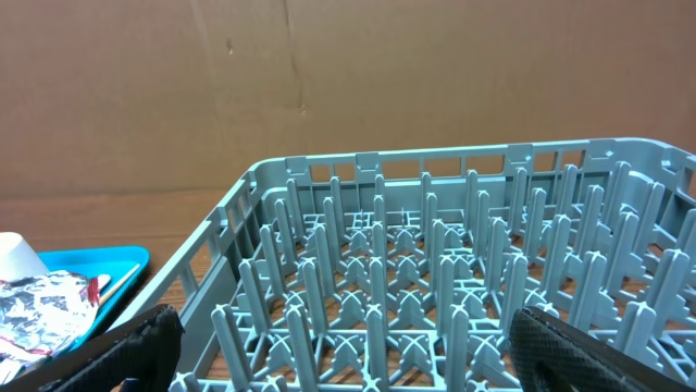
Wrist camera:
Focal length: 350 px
(1) closer one? the spot at (189, 132) / the spot at (508, 266)
Solution: The spot at (508, 266).
(2) Can you tell how far the spot at (522, 322) is from the camera in metres?
Solution: 0.090 m.
(3) Estimate how far from the lens the spot at (69, 240) is. Measure in metres.
Solution: 0.544 m.
(4) please estimate depth for the spot at (40, 106)
Measure in metres.
Solution: 0.630 m.
(5) Of the spot at (285, 355) and the spot at (345, 166), which sits deeper in the scene?
Solution: The spot at (345, 166).
(6) In three-dimensional space, how far apart are the spot at (189, 132) and the spot at (69, 240) in metres?
Solution: 0.251 m.
